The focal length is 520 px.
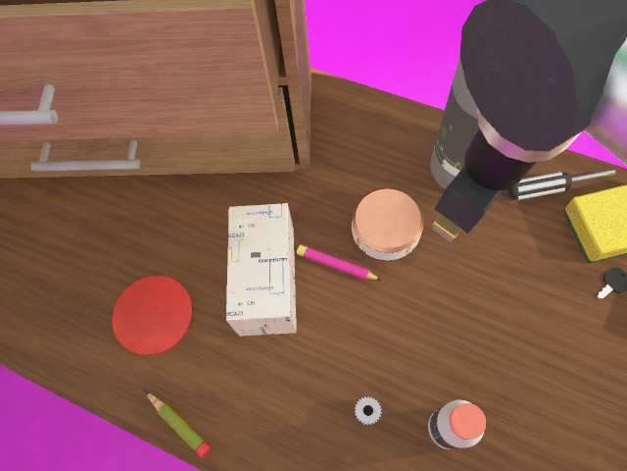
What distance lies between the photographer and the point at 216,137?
60.7 cm

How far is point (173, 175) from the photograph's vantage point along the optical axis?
701mm

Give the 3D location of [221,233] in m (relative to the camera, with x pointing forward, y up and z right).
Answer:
(0.663, 0.003, -0.116)

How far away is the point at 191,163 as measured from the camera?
659 mm

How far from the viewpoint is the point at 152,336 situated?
2.003 ft

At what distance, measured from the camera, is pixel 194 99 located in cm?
45.3

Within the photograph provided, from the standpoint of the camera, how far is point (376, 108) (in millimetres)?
725

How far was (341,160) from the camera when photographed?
2.281 ft

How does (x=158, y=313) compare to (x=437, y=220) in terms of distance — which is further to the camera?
(x=158, y=313)

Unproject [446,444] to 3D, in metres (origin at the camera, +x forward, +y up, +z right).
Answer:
(0.506, -0.201, 0.128)

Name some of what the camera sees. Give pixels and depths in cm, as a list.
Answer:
- key (613, 282): 60.6 cm
- screwdriver (549, 183): 63.7 cm
- marker (336, 263): 62.5 cm
- bottle (457, 425): 46.3 cm

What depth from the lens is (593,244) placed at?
0.598 meters

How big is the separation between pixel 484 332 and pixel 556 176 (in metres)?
0.215

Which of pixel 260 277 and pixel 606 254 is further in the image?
pixel 606 254

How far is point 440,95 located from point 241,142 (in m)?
1.129

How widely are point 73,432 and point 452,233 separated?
46.96 inches

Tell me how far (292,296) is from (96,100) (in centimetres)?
27.7

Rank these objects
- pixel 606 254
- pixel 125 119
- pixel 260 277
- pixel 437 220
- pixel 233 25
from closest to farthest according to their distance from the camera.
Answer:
1. pixel 233 25
2. pixel 437 220
3. pixel 125 119
4. pixel 260 277
5. pixel 606 254
